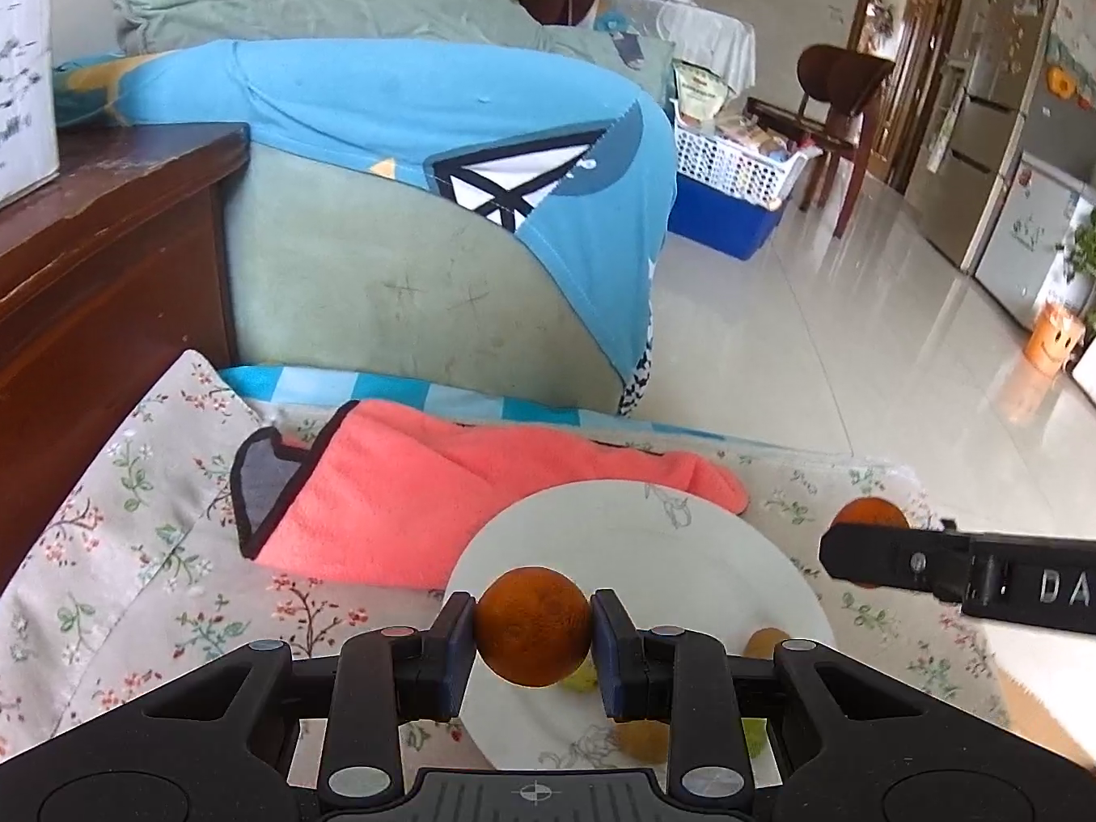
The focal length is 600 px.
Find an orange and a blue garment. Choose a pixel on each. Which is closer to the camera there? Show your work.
Orange: pixel (530, 618), depth ≈ 13.5 cm
Blue garment: pixel (552, 147), depth ≈ 33.4 cm
Depths: 13.5 < 33.4
Answer: orange
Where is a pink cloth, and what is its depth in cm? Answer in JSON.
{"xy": [404, 487], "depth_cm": 31.8}
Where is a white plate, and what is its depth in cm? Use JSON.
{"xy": [679, 560], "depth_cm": 33.1}
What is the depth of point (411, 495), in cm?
31.6
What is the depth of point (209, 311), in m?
0.391
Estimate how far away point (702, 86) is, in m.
1.418
